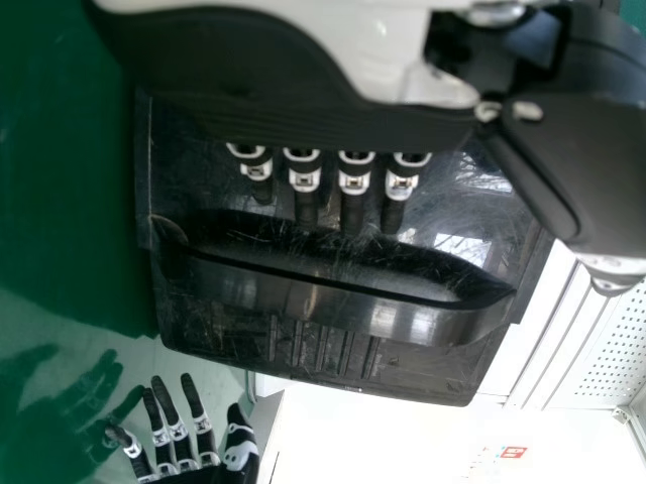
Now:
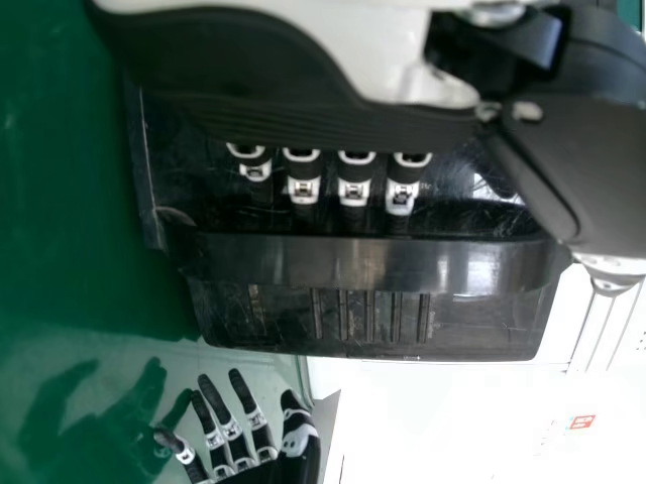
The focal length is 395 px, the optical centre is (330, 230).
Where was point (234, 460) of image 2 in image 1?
[178, 460]
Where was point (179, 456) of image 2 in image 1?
[126, 450]
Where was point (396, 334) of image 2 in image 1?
[343, 368]
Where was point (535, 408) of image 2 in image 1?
[468, 435]
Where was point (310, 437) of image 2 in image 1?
[250, 454]
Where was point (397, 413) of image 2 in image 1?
[335, 420]
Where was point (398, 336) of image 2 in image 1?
[344, 370]
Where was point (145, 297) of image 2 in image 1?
[112, 300]
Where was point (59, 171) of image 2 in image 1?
[44, 183]
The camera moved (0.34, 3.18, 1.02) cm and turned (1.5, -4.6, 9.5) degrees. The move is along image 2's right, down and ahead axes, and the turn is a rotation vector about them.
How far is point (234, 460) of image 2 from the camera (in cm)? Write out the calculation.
Match in image 1: (178, 460)
Lens distortion: too large to triangulate
Estimated depth ≈ 24.9 cm
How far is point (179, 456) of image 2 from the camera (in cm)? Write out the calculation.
Match in image 1: (126, 450)
Lens distortion: too large to triangulate
Estimated depth ≈ 24.4 cm
